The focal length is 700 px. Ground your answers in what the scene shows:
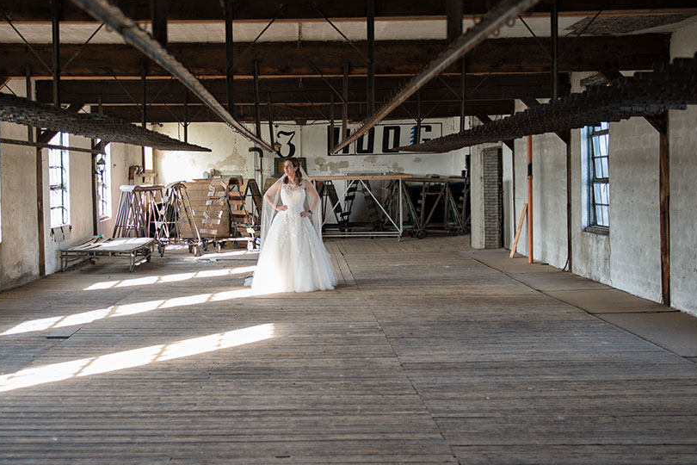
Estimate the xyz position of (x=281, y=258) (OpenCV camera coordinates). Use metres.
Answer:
(-0.94, 0.37, 9.75)

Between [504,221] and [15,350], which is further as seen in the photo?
[504,221]

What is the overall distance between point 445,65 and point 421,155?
17.3m

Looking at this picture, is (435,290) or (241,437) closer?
(241,437)

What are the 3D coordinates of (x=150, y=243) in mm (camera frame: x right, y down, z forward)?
(-3828, 207, 13255)

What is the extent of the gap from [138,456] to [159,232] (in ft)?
46.4

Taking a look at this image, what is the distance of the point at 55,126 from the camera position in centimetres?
669

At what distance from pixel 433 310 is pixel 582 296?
2.18m

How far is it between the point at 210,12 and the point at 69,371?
3128mm

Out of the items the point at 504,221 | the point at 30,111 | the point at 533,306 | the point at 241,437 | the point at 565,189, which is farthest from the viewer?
the point at 504,221

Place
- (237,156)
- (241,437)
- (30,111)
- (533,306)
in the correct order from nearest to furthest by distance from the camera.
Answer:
(241,437) < (30,111) < (533,306) < (237,156)

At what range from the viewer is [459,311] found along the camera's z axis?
321 inches

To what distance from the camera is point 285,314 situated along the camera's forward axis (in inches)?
312

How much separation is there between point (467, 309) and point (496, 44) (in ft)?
11.0

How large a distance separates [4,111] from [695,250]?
704 centimetres

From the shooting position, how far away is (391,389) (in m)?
5.04

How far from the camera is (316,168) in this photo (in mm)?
21017

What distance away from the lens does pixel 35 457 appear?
3.71m

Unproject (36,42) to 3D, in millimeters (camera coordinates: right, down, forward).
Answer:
(-3905, -2376, 8455)

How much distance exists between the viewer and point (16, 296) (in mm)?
9354

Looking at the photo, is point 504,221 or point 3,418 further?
point 504,221

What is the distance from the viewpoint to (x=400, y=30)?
8.31 meters

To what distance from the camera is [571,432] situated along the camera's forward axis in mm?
4187
